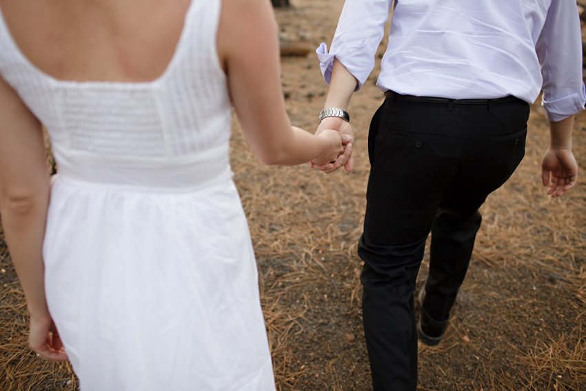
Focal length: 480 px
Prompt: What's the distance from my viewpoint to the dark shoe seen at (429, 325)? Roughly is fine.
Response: 5 ft.

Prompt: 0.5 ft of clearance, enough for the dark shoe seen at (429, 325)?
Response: Yes.

